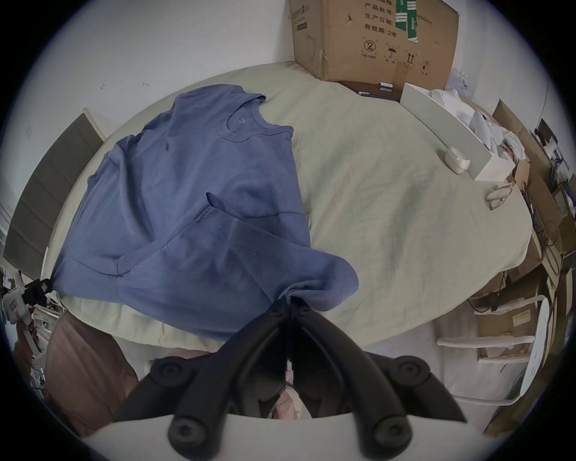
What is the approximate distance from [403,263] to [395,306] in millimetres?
37

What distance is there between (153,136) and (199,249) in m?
0.312

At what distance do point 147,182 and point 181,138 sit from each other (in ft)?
0.317

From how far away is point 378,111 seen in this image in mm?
257

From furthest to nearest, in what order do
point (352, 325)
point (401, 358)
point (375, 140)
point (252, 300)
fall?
point (375, 140) > point (252, 300) > point (352, 325) > point (401, 358)

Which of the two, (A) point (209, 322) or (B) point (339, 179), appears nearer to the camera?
(A) point (209, 322)

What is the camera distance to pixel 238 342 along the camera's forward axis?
0.062 m

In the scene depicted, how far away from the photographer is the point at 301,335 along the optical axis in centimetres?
7.8

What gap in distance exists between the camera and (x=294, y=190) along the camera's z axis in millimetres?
163

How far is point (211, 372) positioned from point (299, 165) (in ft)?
0.636

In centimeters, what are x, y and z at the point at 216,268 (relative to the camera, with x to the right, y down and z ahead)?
(-6.3, 3.3, 13.8)

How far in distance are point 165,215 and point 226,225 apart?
0.313 feet

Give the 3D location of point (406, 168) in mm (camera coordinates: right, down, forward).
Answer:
(154, -81, 176)

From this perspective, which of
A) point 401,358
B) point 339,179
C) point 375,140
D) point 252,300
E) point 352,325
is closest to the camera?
point 401,358

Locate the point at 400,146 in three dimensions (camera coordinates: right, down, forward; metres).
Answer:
(0.169, -0.126, 0.199)

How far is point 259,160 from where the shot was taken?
0.183 m

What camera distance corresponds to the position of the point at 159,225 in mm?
167

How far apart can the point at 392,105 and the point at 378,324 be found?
0.449 meters

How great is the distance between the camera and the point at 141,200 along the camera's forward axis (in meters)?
0.187

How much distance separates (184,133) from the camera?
0.233 meters

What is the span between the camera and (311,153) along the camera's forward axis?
19.4cm

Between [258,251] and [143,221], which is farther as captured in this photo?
[143,221]

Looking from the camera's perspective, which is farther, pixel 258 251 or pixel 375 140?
pixel 375 140
